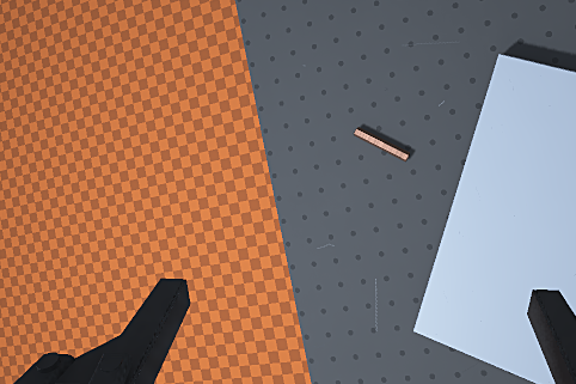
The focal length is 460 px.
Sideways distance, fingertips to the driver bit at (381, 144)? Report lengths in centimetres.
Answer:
right 1.7 cm
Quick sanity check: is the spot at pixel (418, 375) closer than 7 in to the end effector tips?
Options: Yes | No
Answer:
No
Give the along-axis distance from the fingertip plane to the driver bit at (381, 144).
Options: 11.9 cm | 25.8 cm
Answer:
25.8 cm
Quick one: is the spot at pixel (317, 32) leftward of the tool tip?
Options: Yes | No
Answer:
Yes
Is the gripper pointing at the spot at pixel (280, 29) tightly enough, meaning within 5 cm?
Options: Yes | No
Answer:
No
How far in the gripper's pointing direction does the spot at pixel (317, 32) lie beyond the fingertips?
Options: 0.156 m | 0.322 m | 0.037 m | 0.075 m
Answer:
0.322 m
